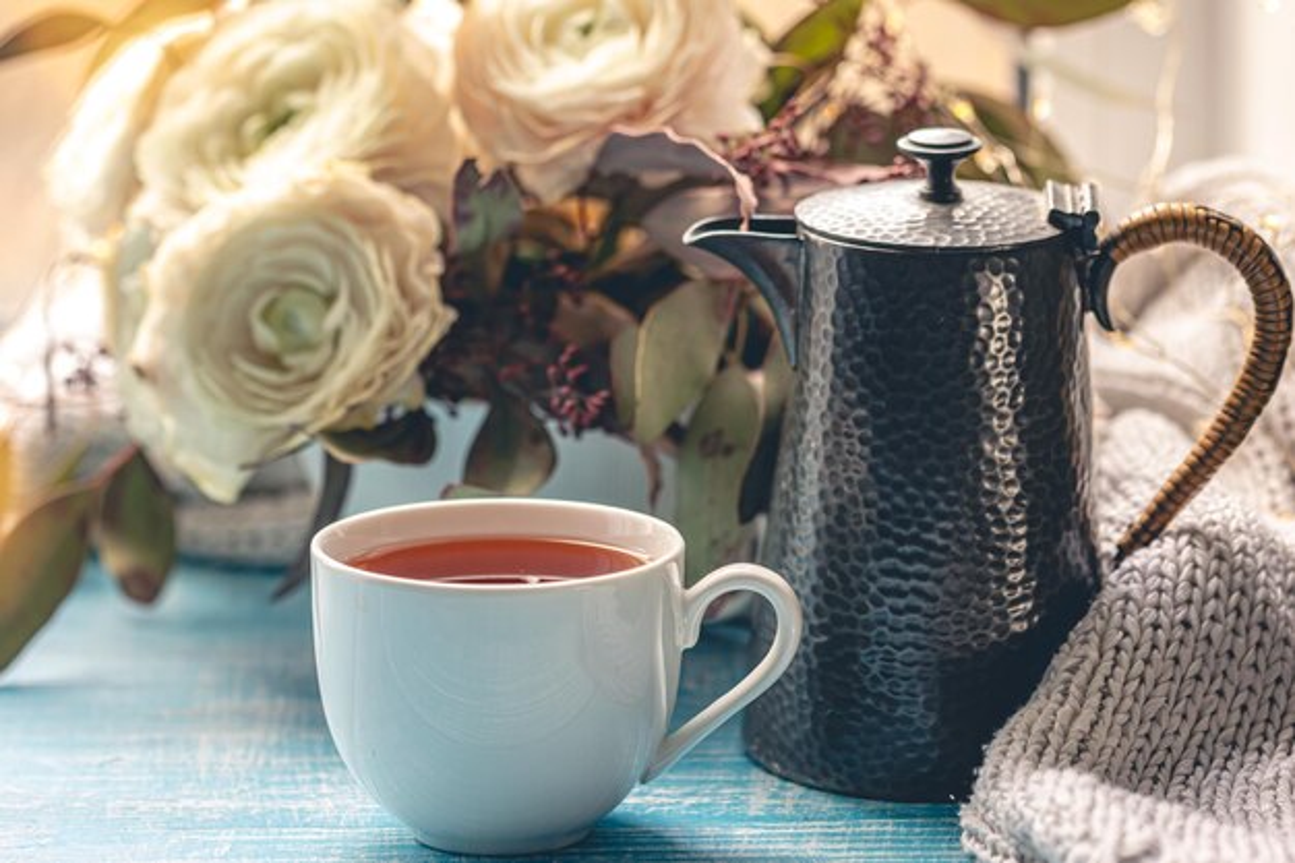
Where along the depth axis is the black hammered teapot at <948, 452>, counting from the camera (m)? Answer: 0.754 meters
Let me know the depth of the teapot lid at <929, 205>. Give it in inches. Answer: 30.0 inches
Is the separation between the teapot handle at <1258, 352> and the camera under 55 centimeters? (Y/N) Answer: N
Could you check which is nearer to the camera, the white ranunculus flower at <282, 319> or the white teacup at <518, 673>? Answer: The white teacup
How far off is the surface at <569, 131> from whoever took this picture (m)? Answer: 0.878 meters
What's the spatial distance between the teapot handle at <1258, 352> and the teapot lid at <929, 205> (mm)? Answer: 98 millimeters
